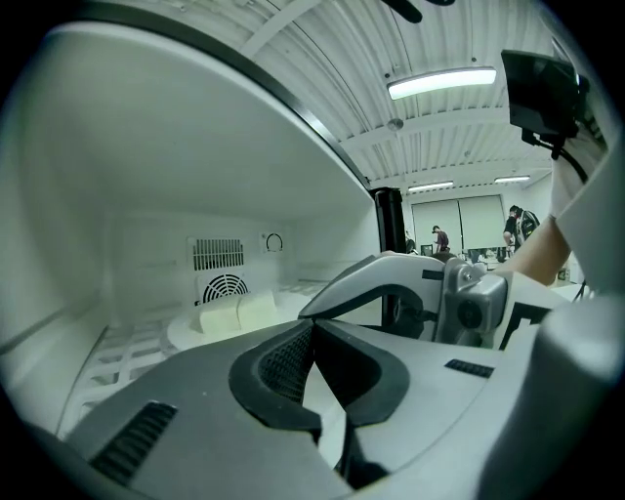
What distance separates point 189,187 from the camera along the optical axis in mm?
133

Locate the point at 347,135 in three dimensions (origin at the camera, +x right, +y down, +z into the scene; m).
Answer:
(0.574, -1.881, 2.059)

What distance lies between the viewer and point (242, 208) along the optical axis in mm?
225

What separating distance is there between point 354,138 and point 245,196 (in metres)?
2.690

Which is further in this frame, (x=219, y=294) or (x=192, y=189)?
(x=219, y=294)

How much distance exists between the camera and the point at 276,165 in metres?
0.130

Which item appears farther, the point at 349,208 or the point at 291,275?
the point at 291,275

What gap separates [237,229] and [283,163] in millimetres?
189

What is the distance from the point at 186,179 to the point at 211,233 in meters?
0.128

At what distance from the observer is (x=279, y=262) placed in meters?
0.351

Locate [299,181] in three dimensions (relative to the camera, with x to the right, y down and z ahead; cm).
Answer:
(-1.6, -8.0, 16.6)

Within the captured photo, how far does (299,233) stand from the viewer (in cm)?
36.8

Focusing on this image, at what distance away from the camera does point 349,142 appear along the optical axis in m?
2.137

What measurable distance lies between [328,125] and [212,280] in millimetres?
2550

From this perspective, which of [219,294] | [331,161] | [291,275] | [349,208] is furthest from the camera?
[291,275]

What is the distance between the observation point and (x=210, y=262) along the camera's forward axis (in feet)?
0.727

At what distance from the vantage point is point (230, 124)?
0.074m

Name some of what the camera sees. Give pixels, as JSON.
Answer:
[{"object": "white plate", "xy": [189, 334]}, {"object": "wire shelf", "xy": [122, 354]}]
